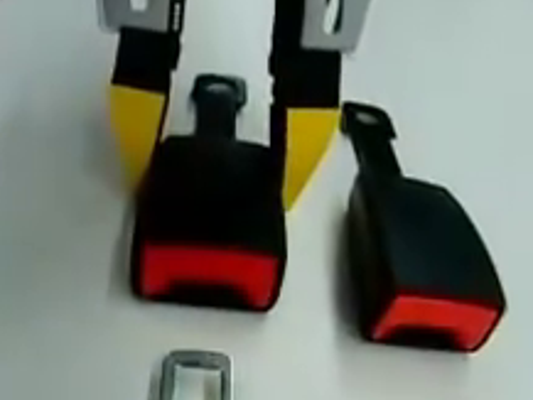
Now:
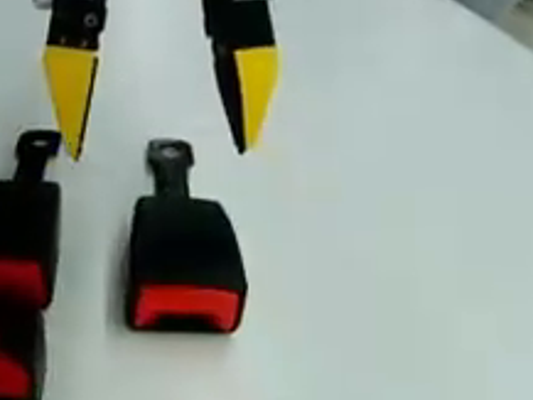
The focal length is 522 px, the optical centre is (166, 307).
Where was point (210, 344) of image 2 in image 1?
[445, 369]
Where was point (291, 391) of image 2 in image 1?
out of view
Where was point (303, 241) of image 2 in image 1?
[516, 246]
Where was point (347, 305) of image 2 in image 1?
out of view
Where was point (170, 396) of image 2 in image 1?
out of view
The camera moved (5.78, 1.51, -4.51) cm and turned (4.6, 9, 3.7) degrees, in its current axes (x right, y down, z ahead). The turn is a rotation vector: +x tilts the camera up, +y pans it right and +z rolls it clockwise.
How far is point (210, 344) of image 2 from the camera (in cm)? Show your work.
In image 1: (445, 369)
Lens distortion: too large to triangulate
Depth by eye: about 23.0 cm
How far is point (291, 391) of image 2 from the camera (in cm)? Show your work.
In image 1: out of view, so can't triangulate
Depth by eye: about 21.8 cm
